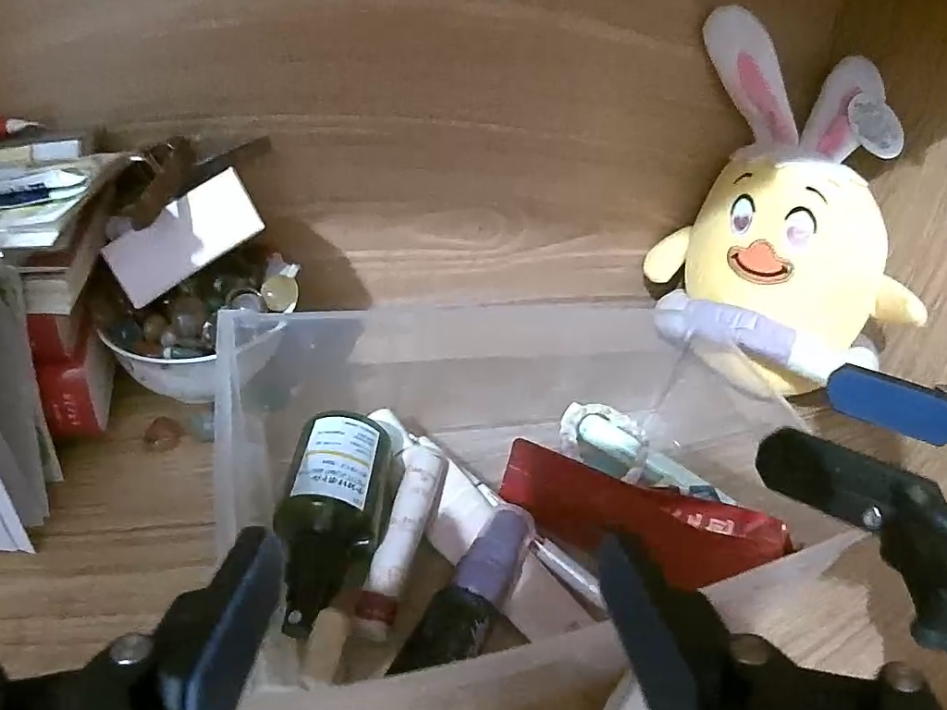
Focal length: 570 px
Seen in the photo, is the dark bottle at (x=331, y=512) positioned left or right of the red packet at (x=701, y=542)?
Left.
Would you say the dark bottle is wider than 3.4 in? True or false?
False.
